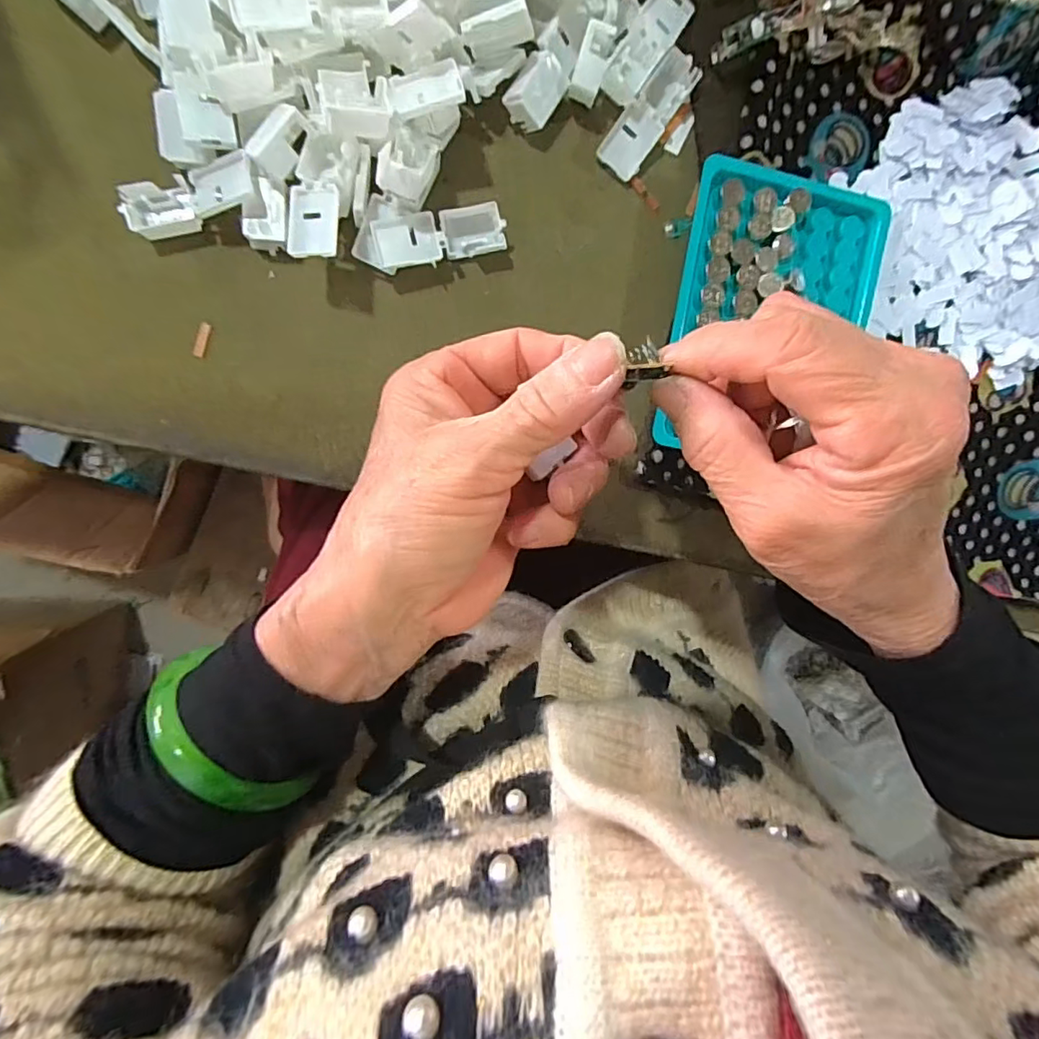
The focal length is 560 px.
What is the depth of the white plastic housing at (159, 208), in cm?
23.0
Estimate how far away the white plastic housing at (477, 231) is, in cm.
24.6
